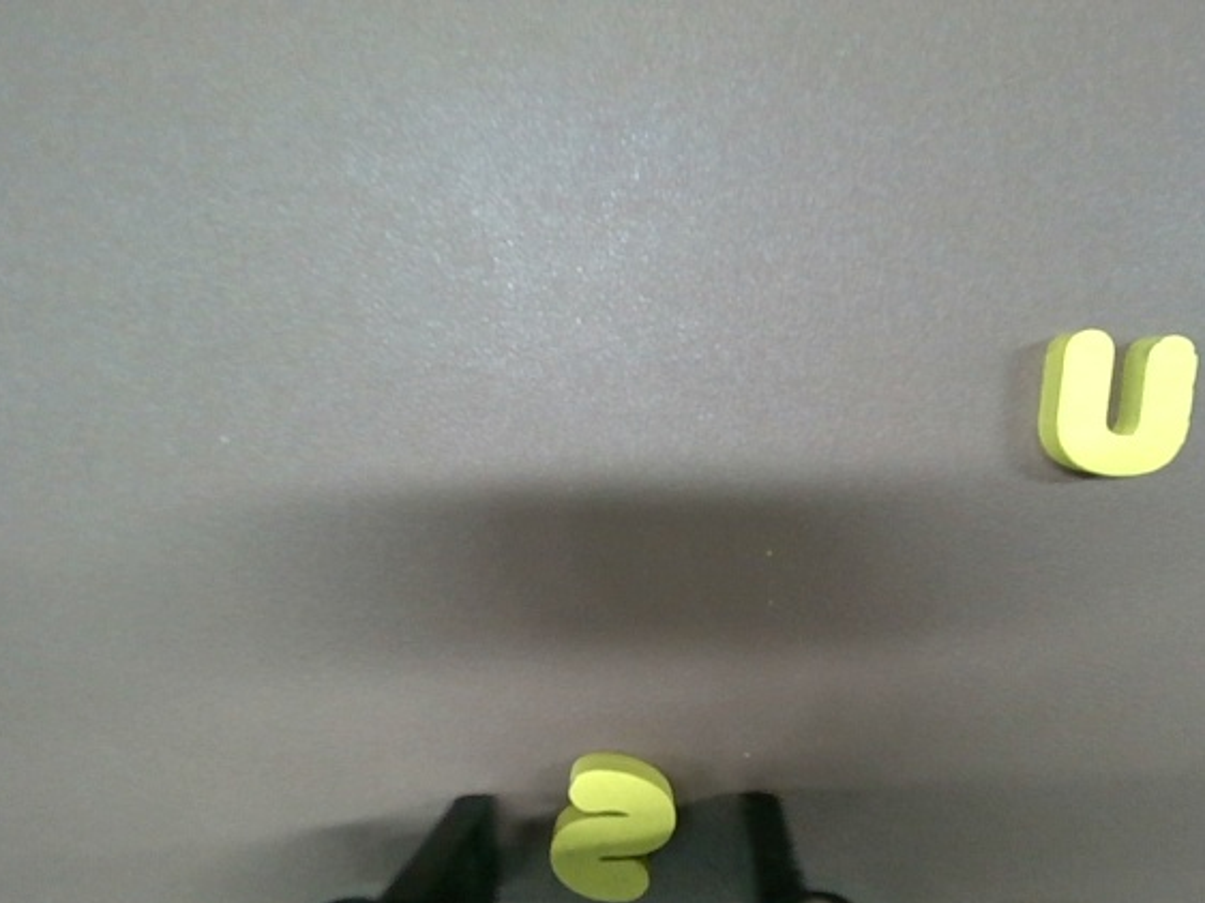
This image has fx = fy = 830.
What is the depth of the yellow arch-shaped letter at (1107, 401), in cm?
14.1
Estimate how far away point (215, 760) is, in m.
0.148
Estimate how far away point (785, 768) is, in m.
0.153
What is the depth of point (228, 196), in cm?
13.5
